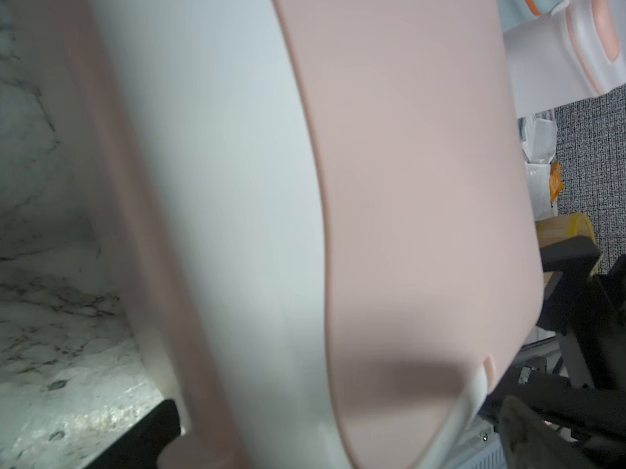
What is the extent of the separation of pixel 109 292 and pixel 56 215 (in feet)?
0.14

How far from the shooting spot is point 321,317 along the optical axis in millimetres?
61

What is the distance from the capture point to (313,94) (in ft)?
0.19

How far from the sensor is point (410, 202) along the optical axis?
2.94 inches

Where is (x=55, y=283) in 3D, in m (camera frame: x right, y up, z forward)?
(-0.123, -0.022, 0.161)

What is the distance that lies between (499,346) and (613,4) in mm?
387

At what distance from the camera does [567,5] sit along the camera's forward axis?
0.29 m

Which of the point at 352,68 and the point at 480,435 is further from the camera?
the point at 480,435

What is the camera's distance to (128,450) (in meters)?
0.08

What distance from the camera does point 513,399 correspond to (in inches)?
3.35

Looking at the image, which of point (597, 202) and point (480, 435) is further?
point (597, 202)

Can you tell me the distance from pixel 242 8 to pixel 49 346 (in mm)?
177

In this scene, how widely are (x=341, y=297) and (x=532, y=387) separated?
129mm

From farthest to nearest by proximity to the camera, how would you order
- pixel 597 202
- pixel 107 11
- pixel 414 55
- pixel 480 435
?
pixel 597 202 > pixel 480 435 > pixel 414 55 > pixel 107 11

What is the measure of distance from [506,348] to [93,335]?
0.19 metres

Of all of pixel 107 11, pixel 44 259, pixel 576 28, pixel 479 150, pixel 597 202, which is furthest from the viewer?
pixel 597 202

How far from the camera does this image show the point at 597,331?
172 millimetres

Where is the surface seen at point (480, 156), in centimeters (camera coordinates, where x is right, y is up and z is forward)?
(5.6, 2.4, 10.3)

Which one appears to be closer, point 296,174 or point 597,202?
point 296,174

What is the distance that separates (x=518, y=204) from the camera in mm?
133

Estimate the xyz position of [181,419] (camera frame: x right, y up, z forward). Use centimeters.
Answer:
(-3.5, -4.7, 8.9)

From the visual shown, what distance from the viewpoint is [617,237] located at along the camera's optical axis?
626 millimetres

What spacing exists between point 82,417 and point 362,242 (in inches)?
7.06
